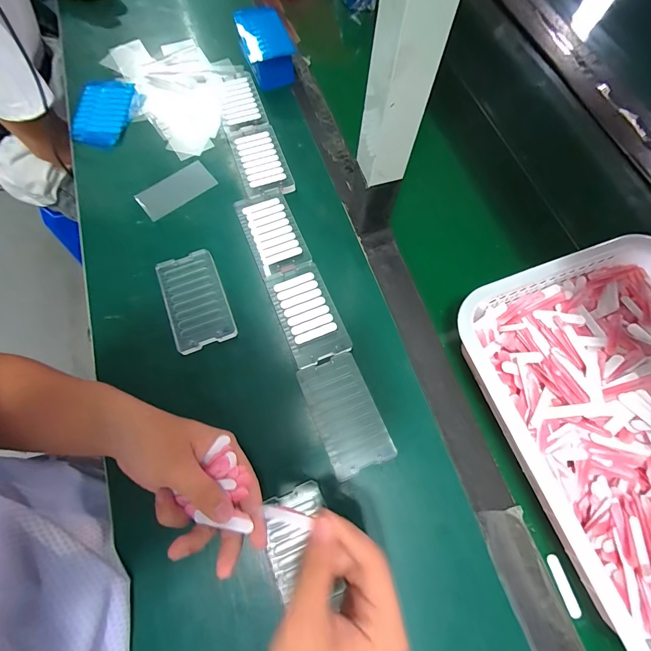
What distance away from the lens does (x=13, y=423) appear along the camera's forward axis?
11.83 inches

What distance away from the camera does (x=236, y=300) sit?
42.5 centimetres

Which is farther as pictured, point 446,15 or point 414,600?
point 414,600

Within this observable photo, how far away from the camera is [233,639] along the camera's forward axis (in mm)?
316

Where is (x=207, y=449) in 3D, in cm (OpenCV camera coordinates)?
(-9.7, 10.2, 28.8)

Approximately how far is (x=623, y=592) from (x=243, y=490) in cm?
34.4

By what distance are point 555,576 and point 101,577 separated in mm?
419

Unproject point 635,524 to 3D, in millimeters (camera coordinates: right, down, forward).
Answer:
(286, 183, 320)

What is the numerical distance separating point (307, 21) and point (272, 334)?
699 millimetres

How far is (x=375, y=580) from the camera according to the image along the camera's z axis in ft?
0.724

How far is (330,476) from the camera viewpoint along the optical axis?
35.6 centimetres

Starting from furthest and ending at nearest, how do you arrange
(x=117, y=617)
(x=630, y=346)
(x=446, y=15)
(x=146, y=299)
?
(x=146, y=299)
(x=630, y=346)
(x=117, y=617)
(x=446, y=15)

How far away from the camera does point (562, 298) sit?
1.262 feet

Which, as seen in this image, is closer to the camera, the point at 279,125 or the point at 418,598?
the point at 418,598

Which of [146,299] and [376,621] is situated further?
[146,299]

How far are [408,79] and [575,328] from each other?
297 mm

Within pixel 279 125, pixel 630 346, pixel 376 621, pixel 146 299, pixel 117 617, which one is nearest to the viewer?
pixel 376 621

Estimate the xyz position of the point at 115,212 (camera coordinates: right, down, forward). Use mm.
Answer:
(-281, -152, 466)

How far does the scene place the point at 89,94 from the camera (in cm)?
54.3

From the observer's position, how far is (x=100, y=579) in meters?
0.301

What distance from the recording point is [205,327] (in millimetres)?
403

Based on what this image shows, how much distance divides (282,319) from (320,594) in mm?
264

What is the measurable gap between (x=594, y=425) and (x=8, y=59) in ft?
2.606
